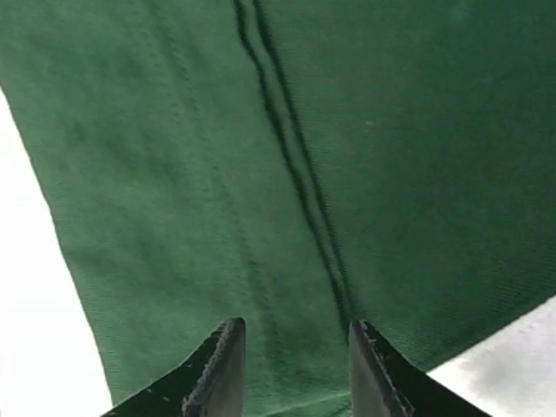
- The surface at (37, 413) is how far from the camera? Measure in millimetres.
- Estimated at 244 millimetres.
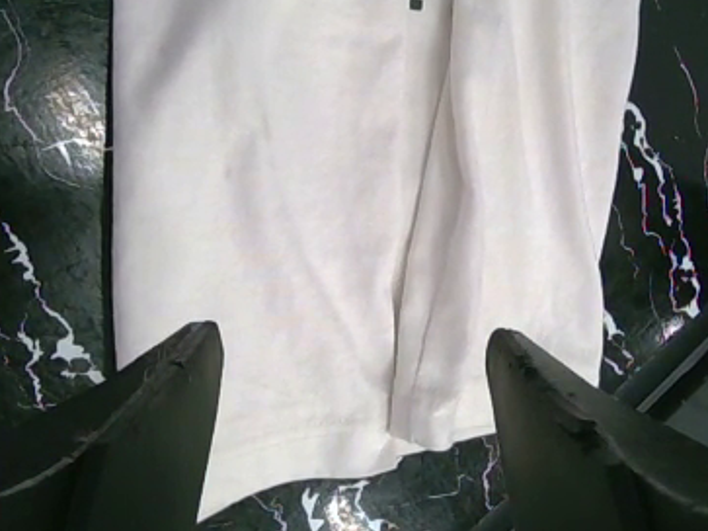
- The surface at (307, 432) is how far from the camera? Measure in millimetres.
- Estimated at 311 millimetres.
